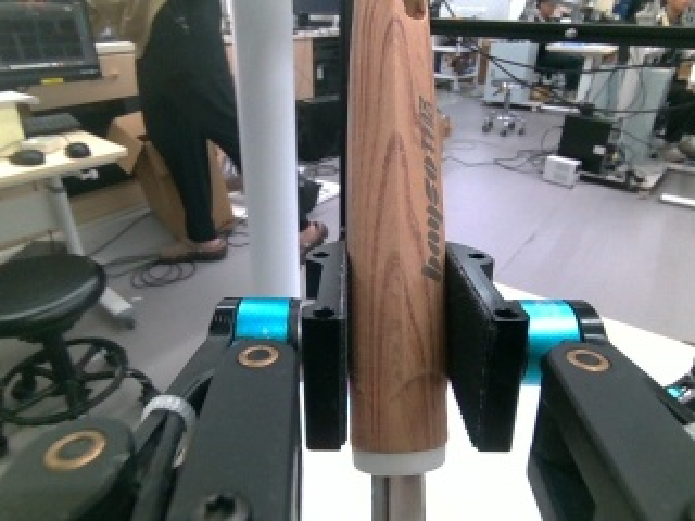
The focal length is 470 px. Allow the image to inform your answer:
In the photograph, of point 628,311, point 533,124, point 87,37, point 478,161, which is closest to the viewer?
point 87,37

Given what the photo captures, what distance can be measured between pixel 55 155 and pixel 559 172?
2.913 meters

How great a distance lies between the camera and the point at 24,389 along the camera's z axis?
1.326 metres

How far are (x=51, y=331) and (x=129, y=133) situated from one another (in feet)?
4.571

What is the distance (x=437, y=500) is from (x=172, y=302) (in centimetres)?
163.0

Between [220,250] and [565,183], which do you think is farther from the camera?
[565,183]

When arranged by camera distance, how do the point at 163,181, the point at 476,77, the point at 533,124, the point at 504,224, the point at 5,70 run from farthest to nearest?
1. the point at 476,77
2. the point at 533,124
3. the point at 504,224
4. the point at 163,181
5. the point at 5,70

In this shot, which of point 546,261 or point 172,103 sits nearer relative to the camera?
point 172,103

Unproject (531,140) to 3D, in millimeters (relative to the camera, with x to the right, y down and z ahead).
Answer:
(1625, -1069, 4156)

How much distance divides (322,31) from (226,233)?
2.312 metres

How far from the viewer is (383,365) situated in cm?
8.1

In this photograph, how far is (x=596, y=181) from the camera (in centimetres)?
319.0

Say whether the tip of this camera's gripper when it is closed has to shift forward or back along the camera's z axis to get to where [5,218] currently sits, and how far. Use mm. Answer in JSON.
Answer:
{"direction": "forward", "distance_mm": 1502}

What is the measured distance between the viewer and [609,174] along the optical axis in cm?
313.7

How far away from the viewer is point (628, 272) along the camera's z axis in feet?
7.016

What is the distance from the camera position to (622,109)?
128.63 inches

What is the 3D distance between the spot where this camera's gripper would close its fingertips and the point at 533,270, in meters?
2.204

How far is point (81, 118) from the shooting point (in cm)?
229.7

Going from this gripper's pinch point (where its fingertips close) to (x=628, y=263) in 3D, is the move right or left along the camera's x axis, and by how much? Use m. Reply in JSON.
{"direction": "right", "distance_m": 1.326}

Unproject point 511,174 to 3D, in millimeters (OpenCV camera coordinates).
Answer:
(1171, -614, 3357)

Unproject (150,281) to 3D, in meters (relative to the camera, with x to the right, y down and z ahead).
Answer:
(-0.836, 0.087, 2.005)

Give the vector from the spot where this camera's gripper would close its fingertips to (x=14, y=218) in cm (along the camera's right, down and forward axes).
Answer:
(-117.2, -15.5, 152.3)

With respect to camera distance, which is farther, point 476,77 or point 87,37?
point 476,77

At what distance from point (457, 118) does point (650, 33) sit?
4264 mm

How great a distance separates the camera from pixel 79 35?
5.406ft

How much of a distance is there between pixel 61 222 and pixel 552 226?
91.54 inches

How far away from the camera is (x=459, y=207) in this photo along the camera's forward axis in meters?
2.799
